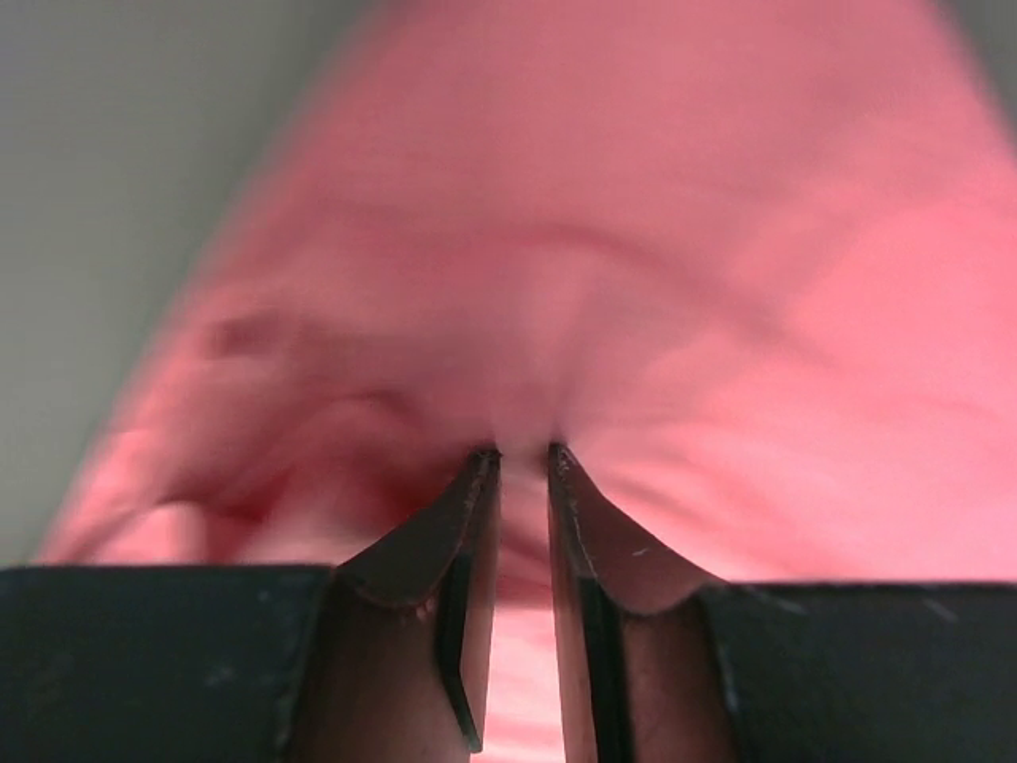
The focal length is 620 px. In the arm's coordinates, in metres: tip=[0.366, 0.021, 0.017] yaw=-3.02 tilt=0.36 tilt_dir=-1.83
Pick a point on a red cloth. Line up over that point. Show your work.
Red cloth: at (636, 271)
Where the gripper would land: (520, 462)
Offset right in the picture ≈ 0.023 m
Offset up in the picture ≈ 0.048 m
Picture right, in the arm's axes = (cos(yaw), sin(yaw)) = (cos(-3.02), sin(-3.02)) = (-0.993, -0.121)
Picture up, in the arm's axes = (-sin(yaw), cos(yaw)) = (0.121, -0.993)
Move = offset right × picture right + offset up × picture up = 0.023 × (-0.993, -0.121) + 0.048 × (0.121, -0.993) = (-0.017, -0.050) m
Target = tip + move = (0.366, 0.021) + (-0.017, -0.050) = (0.349, -0.029) m
Length of the move = √((-0.017)² + (-0.050)²) = 0.053 m
Lined up to begin with (within 0.02 m)? 0.053 ≥ 0.02, so no
